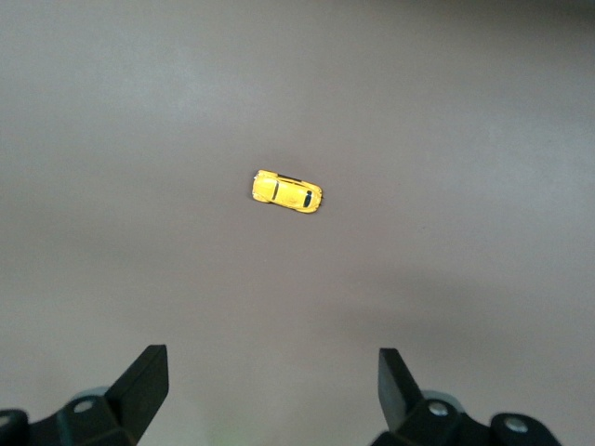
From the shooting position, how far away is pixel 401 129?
0.552 metres

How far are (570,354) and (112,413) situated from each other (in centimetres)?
72.9

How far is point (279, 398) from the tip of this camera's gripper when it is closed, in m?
0.532

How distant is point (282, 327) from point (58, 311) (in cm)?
39.1

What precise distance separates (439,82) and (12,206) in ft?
2.337

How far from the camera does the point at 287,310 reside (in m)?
0.607

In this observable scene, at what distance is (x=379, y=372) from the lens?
14.8cm

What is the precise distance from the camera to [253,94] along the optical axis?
0.550 meters

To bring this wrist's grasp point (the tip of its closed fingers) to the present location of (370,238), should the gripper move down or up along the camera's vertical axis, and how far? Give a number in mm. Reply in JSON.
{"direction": "up", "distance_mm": 37}

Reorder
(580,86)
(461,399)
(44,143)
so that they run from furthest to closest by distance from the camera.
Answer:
(461,399)
(44,143)
(580,86)

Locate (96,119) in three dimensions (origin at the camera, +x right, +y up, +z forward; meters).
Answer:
(-0.321, 0.166, 0.563)

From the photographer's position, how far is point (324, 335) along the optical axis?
61.2 cm

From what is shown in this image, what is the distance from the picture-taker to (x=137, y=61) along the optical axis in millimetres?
547

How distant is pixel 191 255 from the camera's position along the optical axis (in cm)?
59.6

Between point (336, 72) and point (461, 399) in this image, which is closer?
point (336, 72)

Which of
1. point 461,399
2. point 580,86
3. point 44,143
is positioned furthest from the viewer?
point 461,399

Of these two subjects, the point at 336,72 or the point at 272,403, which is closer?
the point at 336,72

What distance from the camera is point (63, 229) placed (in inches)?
23.40

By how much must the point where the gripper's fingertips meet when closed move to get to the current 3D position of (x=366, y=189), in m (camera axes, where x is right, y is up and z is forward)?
(0.117, 0.116, 0.405)

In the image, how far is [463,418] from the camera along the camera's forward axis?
0.344 ft

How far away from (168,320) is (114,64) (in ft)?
1.380

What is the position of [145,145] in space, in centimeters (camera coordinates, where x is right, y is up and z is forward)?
(-24.5, 12.5, 56.8)

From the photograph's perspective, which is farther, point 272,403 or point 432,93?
point 272,403

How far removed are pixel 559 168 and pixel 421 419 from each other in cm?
60.0

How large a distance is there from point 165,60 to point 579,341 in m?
0.811

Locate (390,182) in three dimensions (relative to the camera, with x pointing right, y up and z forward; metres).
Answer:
(0.143, 0.066, 0.566)

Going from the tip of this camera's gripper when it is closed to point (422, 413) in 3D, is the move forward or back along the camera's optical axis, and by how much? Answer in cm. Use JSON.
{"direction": "back", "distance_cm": 6.1}
